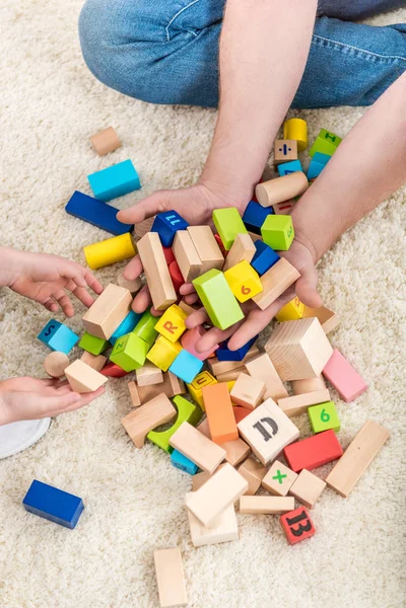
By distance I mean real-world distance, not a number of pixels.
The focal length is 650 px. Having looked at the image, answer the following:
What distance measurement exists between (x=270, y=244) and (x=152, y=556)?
0.49 meters

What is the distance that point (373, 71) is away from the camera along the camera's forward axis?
1.22 m

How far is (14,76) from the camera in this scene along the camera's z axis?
1.33 meters

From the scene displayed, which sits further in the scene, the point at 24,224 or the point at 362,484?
the point at 24,224

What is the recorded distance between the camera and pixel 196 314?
3.25ft

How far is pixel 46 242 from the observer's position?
117 centimetres

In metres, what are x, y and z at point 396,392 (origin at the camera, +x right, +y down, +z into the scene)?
(0.30, 0.14, 1.01)

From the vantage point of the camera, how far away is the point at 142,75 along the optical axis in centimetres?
122

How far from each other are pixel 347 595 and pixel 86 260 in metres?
0.67

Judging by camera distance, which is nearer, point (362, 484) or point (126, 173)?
point (362, 484)

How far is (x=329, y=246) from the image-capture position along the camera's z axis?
109 centimetres

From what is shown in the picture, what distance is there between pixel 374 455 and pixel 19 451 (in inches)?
20.8

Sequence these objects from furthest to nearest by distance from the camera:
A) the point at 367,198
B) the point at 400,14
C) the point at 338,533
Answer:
the point at 400,14 → the point at 367,198 → the point at 338,533

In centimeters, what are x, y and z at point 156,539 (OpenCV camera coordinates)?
(-6, 33, 92)

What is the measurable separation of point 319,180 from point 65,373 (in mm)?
516

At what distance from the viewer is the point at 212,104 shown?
4.17 feet

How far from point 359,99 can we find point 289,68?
21 centimetres

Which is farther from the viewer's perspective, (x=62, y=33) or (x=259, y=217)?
(x=62, y=33)

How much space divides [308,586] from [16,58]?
1.13 metres

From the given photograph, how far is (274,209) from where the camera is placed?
1.14m

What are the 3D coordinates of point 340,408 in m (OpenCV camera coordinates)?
(0.21, 0.16, 1.01)

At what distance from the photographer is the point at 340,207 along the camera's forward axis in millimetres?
1062

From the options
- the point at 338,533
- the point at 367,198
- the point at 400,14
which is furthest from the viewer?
the point at 400,14
